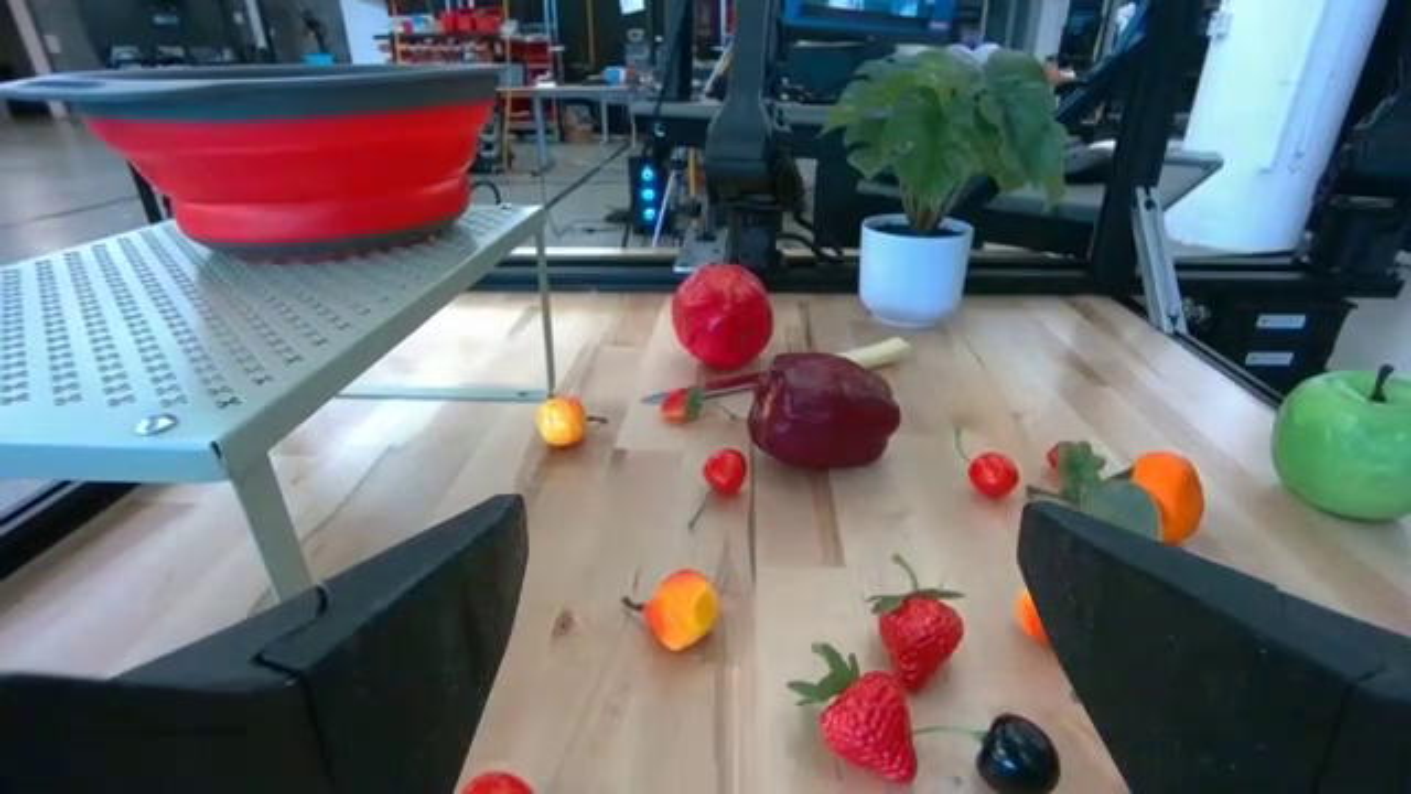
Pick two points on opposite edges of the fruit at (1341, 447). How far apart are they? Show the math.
True size ≈ 7.7 cm
Edges: (1341, 373), (1341, 514)
Size in the image = 514 - 373 = 141 px
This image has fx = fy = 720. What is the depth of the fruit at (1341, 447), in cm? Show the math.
Depth = focal length · true size / size in the image = 720 · 7.7 / 141 = 39.3 cm
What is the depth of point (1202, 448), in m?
0.455
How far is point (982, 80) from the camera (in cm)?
56.3
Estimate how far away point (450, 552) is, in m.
0.084
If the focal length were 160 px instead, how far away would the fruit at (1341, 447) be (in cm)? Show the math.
Depth = focal length · true size / size in the image = 160 · 7.7 / 141 = 8.7 cm
